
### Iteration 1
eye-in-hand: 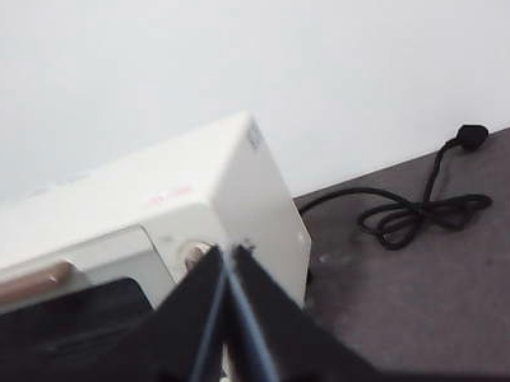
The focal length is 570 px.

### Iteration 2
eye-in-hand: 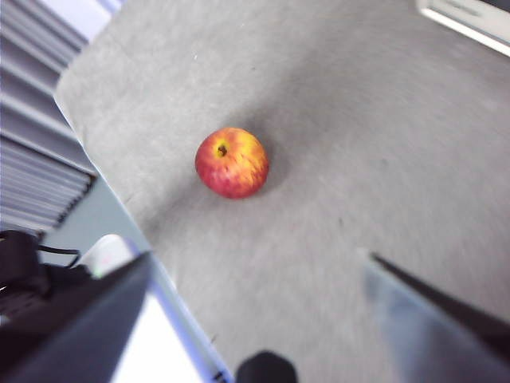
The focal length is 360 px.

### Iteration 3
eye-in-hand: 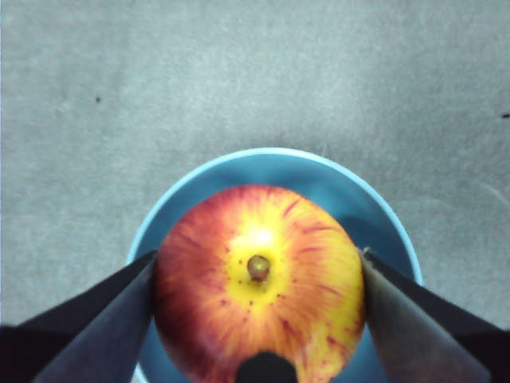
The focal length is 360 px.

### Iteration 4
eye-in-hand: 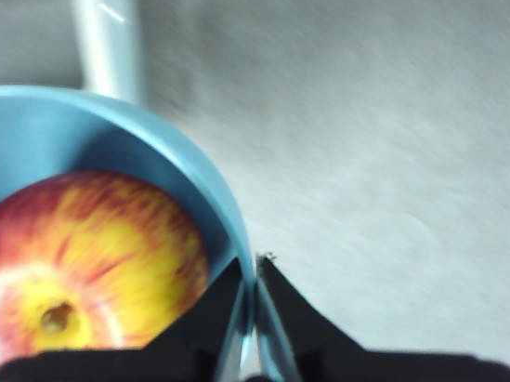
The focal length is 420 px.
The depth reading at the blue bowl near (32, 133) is 141 mm.
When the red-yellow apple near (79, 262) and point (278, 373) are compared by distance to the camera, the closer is point (278, 373).
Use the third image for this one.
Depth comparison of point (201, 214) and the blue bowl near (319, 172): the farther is the blue bowl near (319, 172).
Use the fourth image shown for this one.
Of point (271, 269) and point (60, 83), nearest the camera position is point (271, 269).
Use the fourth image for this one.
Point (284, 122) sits 266 mm from the camera.
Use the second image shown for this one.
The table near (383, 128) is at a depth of 367 mm.
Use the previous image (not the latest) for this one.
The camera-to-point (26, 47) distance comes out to 252 mm.
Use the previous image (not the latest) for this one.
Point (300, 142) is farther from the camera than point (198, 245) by 111 mm.
